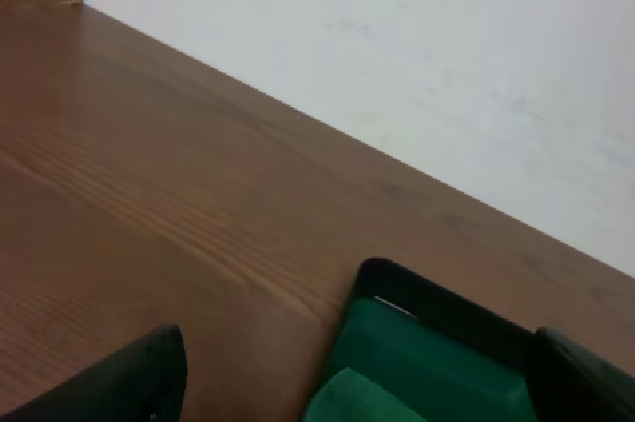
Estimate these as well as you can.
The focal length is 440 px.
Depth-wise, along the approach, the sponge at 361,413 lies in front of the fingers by 3.7 inches.
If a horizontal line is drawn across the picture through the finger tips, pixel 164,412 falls below it.
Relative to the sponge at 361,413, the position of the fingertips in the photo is higher.
